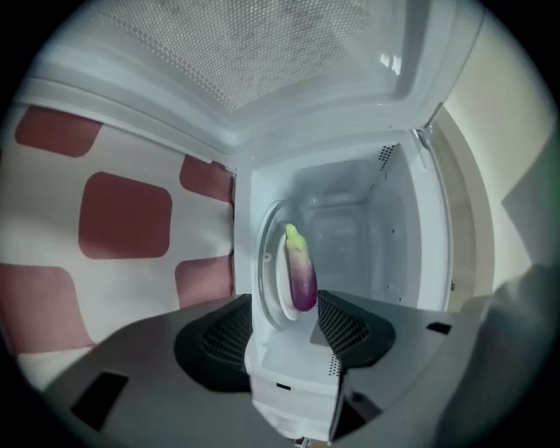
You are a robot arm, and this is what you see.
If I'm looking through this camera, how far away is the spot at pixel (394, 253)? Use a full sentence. In this image, the depth of the spot at pixel (394, 253) is roughly 7.3 in.
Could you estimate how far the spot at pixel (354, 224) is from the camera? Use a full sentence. The distance between the lens and the spot at pixel (354, 224) is 13.2 in.
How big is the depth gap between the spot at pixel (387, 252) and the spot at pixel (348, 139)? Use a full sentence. From the camera, the spot at pixel (387, 252) is more distant than the spot at pixel (348, 139) by 4.0 in.
